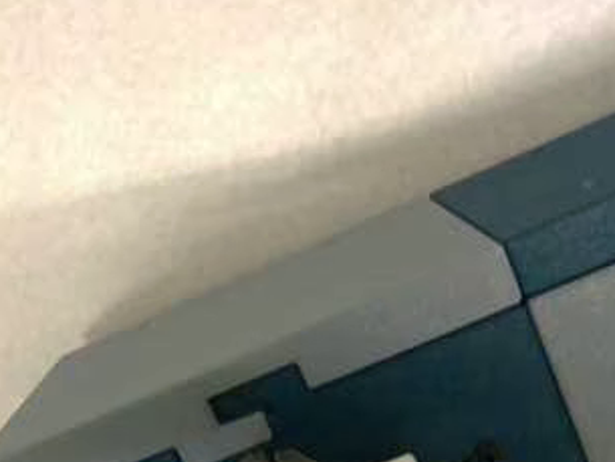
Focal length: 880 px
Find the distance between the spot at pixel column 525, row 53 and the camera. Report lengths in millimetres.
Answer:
224 mm
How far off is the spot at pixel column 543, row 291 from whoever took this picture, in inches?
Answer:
5.6 in
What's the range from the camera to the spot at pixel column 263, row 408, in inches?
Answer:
5.6 in
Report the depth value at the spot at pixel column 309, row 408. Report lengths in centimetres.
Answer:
14.3 cm
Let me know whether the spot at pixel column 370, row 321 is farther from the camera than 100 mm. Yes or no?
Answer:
yes
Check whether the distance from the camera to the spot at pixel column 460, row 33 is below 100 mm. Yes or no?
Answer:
no
